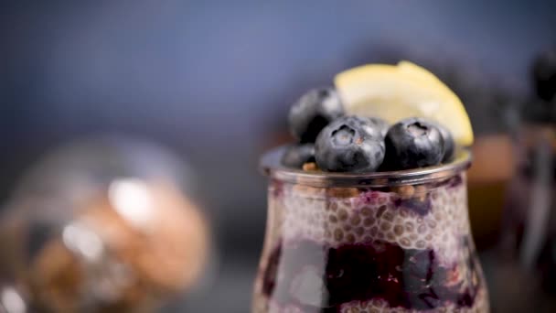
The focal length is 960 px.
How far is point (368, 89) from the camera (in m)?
0.261
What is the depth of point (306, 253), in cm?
23.9
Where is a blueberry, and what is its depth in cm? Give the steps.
Position in the image: (349, 145)
Edge pixels: (315, 150), (383, 141)
Span in pixels = sqrt((383 - 315)^2 + (150 - 141)^2) = 69 px
Actual span ≈ 1.7 cm
Depth = focal length * actual span / span in pixels = 960 * 1.7 / 69 = 23.7 cm
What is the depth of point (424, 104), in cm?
25.6
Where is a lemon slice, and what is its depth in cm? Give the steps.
Position in the image: (403, 96)
Edge pixels: (336, 76), (467, 116)
Span in pixels = sqrt((467 - 336)^2 + (116 - 76)^2) = 137 px
Actual span ≈ 3.7 cm
Depth = focal length * actual span / span in pixels = 960 * 3.7 / 137 = 25.9 cm
